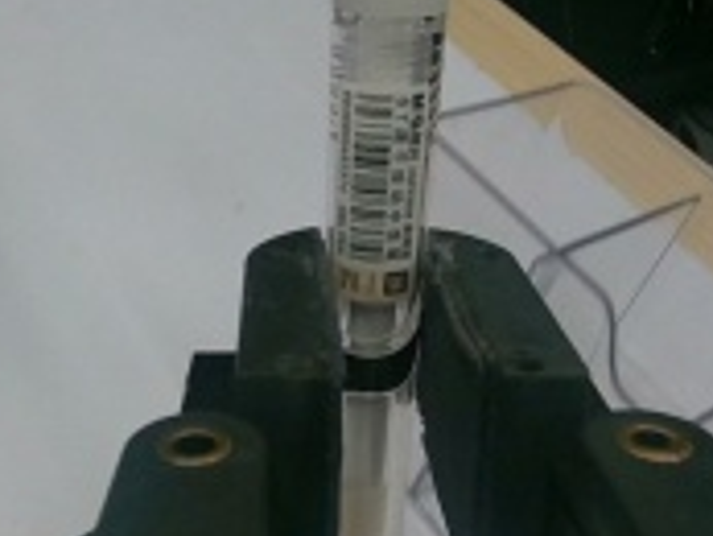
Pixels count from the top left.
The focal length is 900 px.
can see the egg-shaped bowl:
No.
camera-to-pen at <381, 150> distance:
82 mm.
